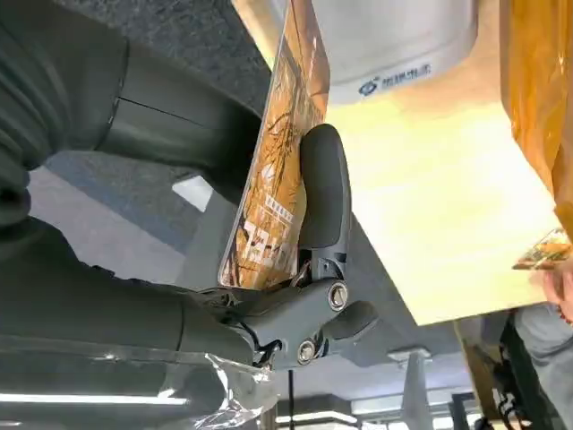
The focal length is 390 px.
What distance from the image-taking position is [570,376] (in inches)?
24.32

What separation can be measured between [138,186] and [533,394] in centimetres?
135.4

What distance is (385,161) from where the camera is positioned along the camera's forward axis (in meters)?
0.287

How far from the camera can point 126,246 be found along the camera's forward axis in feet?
5.853

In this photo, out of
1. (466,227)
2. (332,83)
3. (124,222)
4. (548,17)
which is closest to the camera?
(548,17)

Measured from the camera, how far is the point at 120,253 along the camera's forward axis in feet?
6.003

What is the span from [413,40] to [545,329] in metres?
0.610

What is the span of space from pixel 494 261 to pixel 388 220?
0.540 feet

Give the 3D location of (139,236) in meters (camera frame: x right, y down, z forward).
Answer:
(-0.649, 0.097, 1.724)

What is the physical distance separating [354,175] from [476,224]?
14.9cm

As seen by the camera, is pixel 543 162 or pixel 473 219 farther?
pixel 473 219

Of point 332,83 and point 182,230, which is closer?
point 332,83

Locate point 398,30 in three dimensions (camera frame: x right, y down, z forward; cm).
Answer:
(5.2, -8.5, 17.7)

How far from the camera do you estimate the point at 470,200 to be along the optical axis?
33.1 centimetres

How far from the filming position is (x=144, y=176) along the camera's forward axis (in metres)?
1.404

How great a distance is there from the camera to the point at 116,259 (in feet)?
6.131

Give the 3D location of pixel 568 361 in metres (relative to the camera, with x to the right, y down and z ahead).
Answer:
(0.468, 0.243, 0.621)

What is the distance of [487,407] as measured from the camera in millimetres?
1896

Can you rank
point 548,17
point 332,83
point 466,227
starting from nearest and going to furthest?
point 548,17, point 332,83, point 466,227

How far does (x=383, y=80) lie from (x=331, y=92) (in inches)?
1.05

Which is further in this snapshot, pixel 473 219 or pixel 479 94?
pixel 473 219

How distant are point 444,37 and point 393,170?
12.6 cm

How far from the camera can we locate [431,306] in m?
0.528
